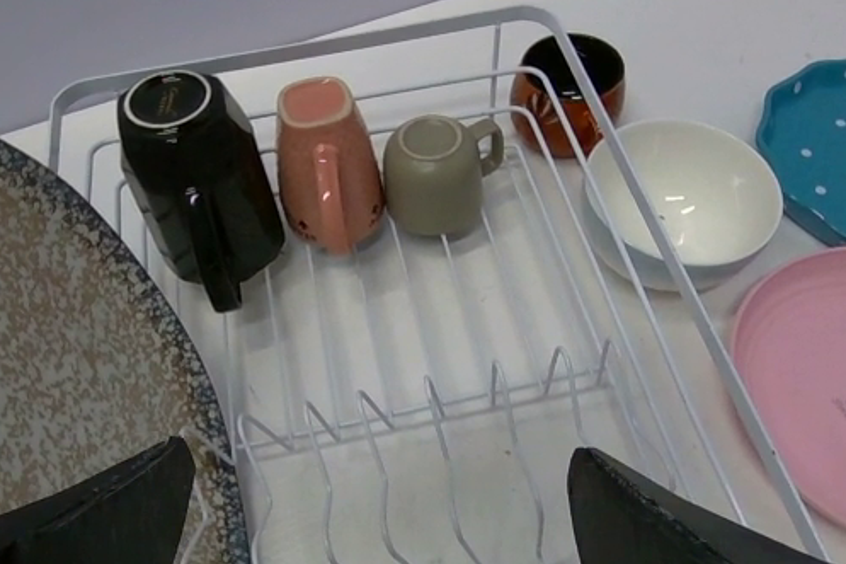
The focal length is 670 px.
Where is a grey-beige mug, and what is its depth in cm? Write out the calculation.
Pixel: (434, 167)
Edge pixels: (443, 116), (443, 234)
Span in pixels = 234 − 116 = 118 px
Actual span ≈ 7.4 cm
Distance from the camera = focal length × actual span ÷ span in pixels = 670 × 7.4 ÷ 118 = 42.0 cm
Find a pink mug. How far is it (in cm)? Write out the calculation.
Pixel: (329, 172)
Edge pixels: (308, 79), (343, 252)
Span in pixels = √((343 − 308)² + (252 − 79)²) = 177 px
Actual span ≈ 10.1 cm
Distance from the camera = focal length × actual span ÷ span in pixels = 670 × 10.1 ÷ 177 = 38.2 cm
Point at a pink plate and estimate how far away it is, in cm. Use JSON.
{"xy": [843, 334], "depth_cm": 41.1}
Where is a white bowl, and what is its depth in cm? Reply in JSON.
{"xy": [710, 188], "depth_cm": 43.5}
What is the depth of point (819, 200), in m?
0.459
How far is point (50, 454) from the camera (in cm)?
25.4
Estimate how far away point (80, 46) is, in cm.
50.2
